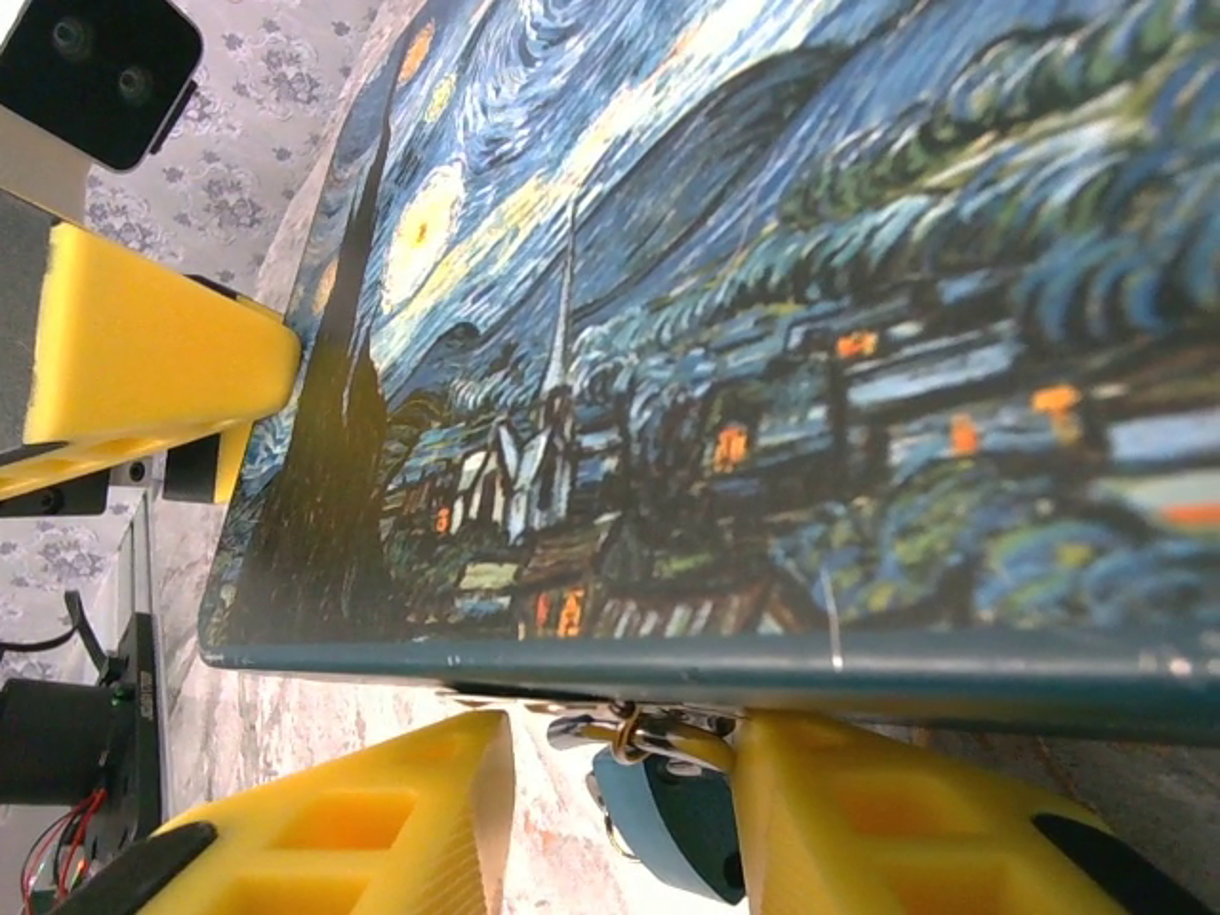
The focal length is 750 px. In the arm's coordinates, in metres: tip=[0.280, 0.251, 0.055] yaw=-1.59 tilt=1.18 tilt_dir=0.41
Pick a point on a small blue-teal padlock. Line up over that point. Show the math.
Small blue-teal padlock: at (683, 835)
Spot straight below the gripper: (621, 740)
Error right in the image ≈ -0.001 m
Error up in the image ≈ -0.010 m
Image right, in the arm's axes = (cos(yaw), sin(yaw)) = (cos(-1.59), sin(-1.59)) = (-0.019, -1.000)
Image up, in the arm's axes = (-sin(yaw), cos(yaw)) = (1.000, -0.019)
Move = error right * image right + error up * image up = -0.001 * (-0.019, -1.000) + (-0.010) * (1.000, -0.019) = (-0.010, 0.001) m
Goal = tip + move = (0.280, 0.251) + (-0.010, 0.001) = (0.270, 0.252) m
Length of the move = sqrt((-0.010)^2 + 0.001^2) = 0.010 m
Lined up already (within 0.02 m)? 0.010 < 0.02, so yes
